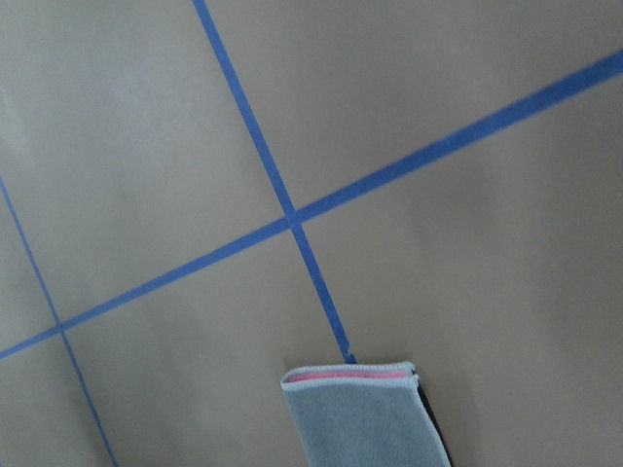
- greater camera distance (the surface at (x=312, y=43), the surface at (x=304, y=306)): surface at (x=304, y=306)
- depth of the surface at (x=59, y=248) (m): 0.520
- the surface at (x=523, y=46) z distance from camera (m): 0.231
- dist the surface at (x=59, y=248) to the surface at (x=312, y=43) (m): 0.397
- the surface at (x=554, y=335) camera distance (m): 0.252
